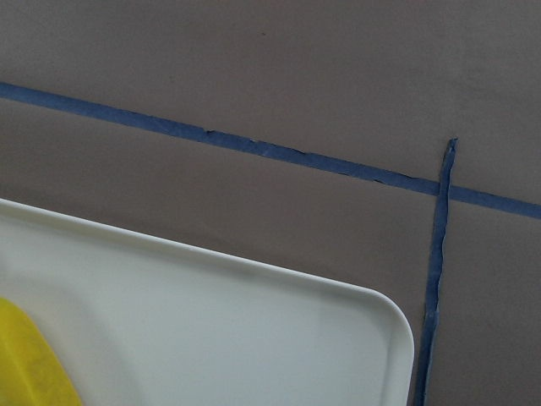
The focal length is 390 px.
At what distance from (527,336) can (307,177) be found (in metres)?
0.18

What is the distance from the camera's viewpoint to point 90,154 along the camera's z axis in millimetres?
243

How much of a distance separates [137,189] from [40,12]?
0.14m

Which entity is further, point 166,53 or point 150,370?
point 166,53

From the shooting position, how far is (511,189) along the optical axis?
0.28m

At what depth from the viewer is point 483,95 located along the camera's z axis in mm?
286

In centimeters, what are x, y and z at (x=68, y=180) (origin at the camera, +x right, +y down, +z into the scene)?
(-12.3, -1.5, 23.9)

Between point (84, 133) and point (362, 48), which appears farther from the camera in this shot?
point (362, 48)

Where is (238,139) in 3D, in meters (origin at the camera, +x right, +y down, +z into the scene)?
(-0.021, -0.043, 0.257)

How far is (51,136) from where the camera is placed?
0.794 ft

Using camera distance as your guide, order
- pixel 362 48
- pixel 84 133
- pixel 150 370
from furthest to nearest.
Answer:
1. pixel 362 48
2. pixel 84 133
3. pixel 150 370

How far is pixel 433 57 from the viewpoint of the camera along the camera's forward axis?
286 millimetres

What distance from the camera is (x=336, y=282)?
240mm

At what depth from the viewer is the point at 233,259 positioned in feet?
0.77

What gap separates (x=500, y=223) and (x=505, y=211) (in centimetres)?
1.0

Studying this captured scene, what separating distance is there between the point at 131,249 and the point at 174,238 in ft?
0.08

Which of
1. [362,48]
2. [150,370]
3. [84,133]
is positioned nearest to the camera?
[150,370]

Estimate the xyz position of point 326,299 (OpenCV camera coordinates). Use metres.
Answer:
(0.034, 0.058, 0.243)

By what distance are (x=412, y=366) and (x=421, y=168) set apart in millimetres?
128

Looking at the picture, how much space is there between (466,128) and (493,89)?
4.0 centimetres

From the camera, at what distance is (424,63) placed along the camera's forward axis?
0.932 ft

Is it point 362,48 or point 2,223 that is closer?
point 2,223

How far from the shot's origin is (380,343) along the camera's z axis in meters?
0.24
